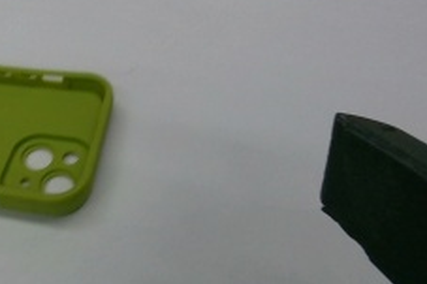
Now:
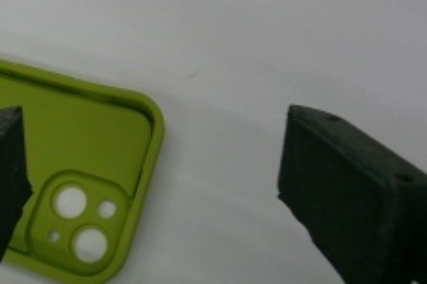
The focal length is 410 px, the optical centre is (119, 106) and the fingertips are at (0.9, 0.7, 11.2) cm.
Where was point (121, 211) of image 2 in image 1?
[82, 158]
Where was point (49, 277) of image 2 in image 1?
[22, 211]
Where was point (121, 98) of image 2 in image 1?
[78, 81]
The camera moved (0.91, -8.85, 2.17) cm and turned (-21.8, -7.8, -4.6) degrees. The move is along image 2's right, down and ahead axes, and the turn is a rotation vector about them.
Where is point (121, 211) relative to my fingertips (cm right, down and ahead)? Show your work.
Same point in image 1: (82, 158)
Lens distortion: small
Without the rotation = (82, 158) rotated by (21.8, 7.8, 4.6) degrees = (141, -2)
Parallax in y = -2 − 211 = -213 px
Pixels from centre = -2 − 106 = -108 px
Depth = (focal length × move down − pixels from centre × move ahead) / parallax = (410 × (-8.85) − (-108) × 2.17) / (-213) = (-3628.5 − (-234.36)) / (-213) = -3394.14 / (-213) = 15.9 cm
Right of the camera = (x − centre x) × depth / focal length = (121 − 119) × 15.9 / 410 = 0.1 cm
Down from the camera = (y − centre y) × depth / focal length = (211 − 106) × 15.9 / 410 = 4.1 cm
Offset = (right, down, depth) − fingertips = (0.1, 4.1, 15.9) − (0.9, 0.7, 11.2) = (-0.8, 3.4, 4.7) cm
Is that point where the fingertips would close? no
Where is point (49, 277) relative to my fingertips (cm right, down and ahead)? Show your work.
Same point in image 1: (22, 211)
Lens distortion: small
Without the rotation = (22, 211) rotated by (21.8, 7.8, 4.6) degrees = (80, 46)
Parallax in y = 46 − 277 = -231 px
Pixels from centre = 46 − 106 = -60 px
Depth = (focal length × move down − pixels from centre × move ahead) / parallax = (410 × (-8.85) − (-60) × 2.17) / (-231) = (-3628.5 − (-130.2)) / (-231) = -3498.3 / (-231) = 15.1 cm
Right of the camera = (x − centre x) × depth / focal length = (49 − 119) × 15.1 / 410 = -2.6 cm
Down from the camera = (y − centre y) × depth / focal length = (277 − 106) × 15.1 / 410 = 6.3 cm
Offset = (right, down, depth) − fingertips = (-2.6, 6.3, 15.1) − (0.9, 0.7, 11.2) = (-3.5, 5.6, 3.9) cm
Is that point where the fingertips would close? no
